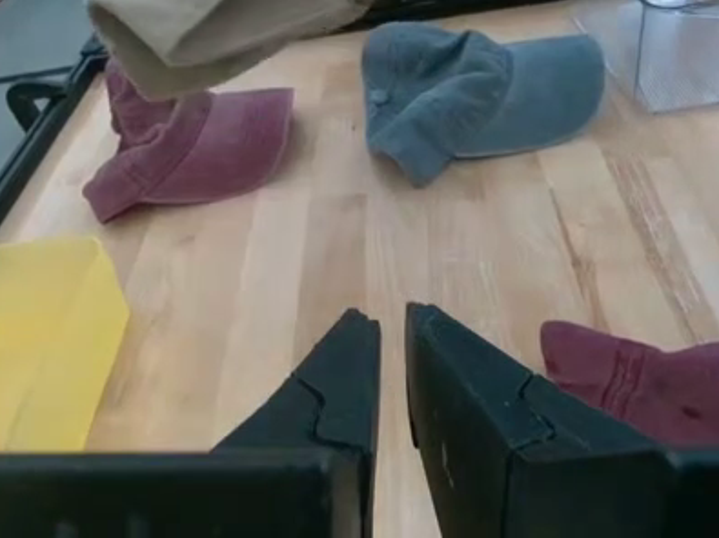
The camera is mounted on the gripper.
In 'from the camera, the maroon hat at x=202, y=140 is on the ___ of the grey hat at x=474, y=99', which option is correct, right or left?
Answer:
Left
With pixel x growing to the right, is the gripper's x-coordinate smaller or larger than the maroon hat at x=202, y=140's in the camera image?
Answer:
Larger
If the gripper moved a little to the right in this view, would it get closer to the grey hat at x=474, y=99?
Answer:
Yes
